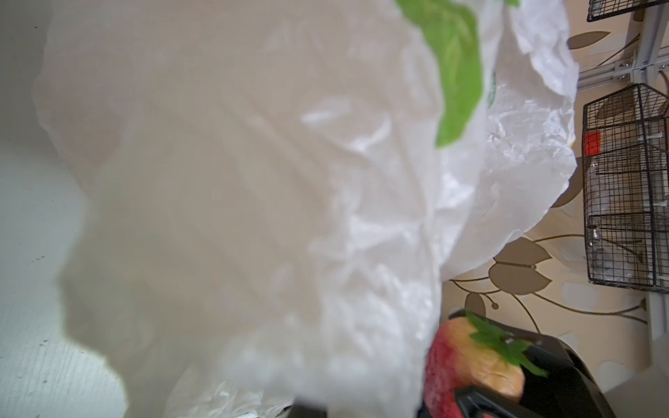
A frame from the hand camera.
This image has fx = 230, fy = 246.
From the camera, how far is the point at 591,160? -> Around 20.3 inches.
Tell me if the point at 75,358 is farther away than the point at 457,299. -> No.
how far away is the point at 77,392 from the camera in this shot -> Around 7.8 inches.
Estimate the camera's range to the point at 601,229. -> Around 18.8 inches.
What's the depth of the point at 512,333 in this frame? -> Around 6.2 inches.
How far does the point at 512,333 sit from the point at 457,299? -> Around 26.6 inches.
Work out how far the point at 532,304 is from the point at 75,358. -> Around 33.9 inches.
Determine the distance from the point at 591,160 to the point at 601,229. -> Around 5.8 inches.
